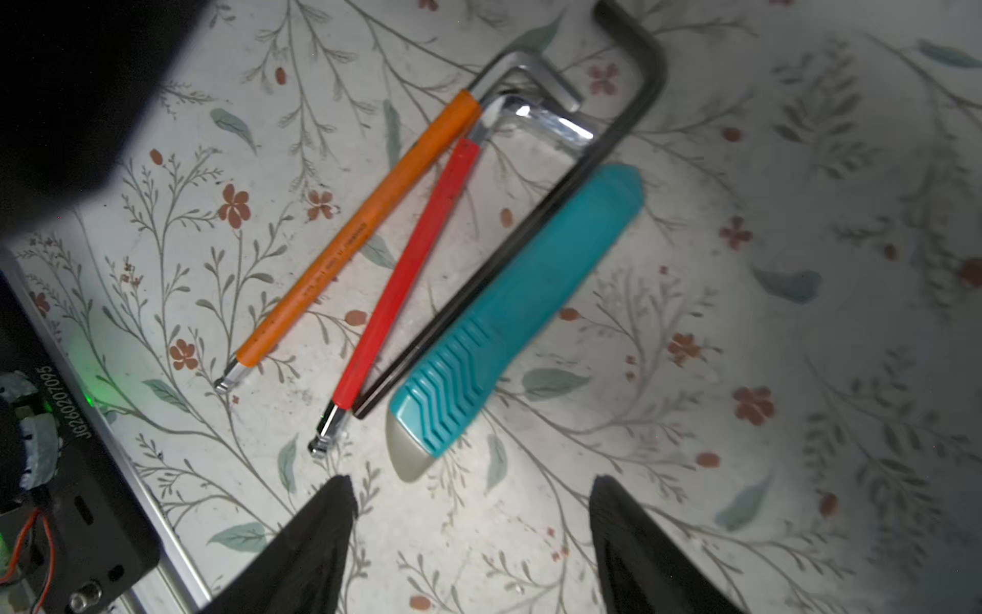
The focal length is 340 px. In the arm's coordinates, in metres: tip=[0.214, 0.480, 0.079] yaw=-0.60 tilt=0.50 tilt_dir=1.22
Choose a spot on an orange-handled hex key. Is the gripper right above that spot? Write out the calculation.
Orange-handled hex key: at (462, 111)
Spot straight below the gripper: (488, 416)
Gap right in the picture ≈ -0.010 m
Gap up in the picture ≈ 0.128 m
Picture right, in the arm's axes = (cos(yaw), sin(yaw)) = (cos(-0.60), sin(-0.60)) = (0.825, -0.565)
Picture up, in the arm's axes = (-sin(yaw), cos(yaw)) = (0.565, 0.825)
Move = gap right · picture right + gap up · picture up = -0.010 · (0.825, -0.565) + 0.128 · (0.565, 0.825) = (0.064, 0.111) m
New position = tip + move = (0.214, 0.480) + (0.064, 0.111) = (0.278, 0.591) m
Length of the move = √(0.064² + 0.111²) = 0.128 m
Lined up (within 0.02 m)? 0.128 ≥ 0.02, so no
